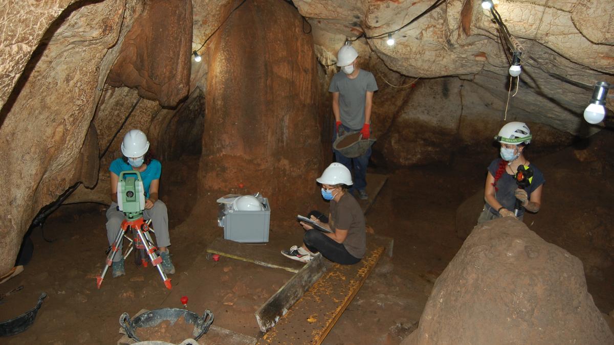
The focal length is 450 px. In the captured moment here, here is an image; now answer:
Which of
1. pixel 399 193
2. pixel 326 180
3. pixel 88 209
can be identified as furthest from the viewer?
pixel 399 193

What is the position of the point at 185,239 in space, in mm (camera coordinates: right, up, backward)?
(-1669, -924, -6199)

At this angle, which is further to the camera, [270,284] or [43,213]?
[43,213]

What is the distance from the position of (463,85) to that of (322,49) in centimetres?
279

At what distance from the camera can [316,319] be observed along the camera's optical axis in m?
4.20

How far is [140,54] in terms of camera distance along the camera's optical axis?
5.25m

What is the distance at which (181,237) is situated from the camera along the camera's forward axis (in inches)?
245

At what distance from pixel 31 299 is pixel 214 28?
13.3 ft

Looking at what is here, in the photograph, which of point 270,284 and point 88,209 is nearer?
point 270,284

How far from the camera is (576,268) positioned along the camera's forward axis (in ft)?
9.36

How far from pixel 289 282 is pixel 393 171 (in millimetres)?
5446

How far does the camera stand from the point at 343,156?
20.9 feet

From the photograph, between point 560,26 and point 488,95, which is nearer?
point 560,26

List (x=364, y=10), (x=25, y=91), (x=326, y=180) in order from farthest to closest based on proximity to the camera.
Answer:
(x=364, y=10) > (x=326, y=180) > (x=25, y=91)

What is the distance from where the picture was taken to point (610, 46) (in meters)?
4.31

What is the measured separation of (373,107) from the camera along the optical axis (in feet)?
30.3

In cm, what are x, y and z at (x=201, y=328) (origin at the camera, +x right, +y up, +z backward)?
(-94, -140, -402)

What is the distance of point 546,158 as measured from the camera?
24.6 feet

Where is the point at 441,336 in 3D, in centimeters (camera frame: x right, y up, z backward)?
(88, -108, -294)

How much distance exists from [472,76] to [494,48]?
1.66 m

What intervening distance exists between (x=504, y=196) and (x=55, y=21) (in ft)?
14.5

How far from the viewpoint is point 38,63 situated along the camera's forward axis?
12.9 ft

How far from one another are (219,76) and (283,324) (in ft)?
12.0
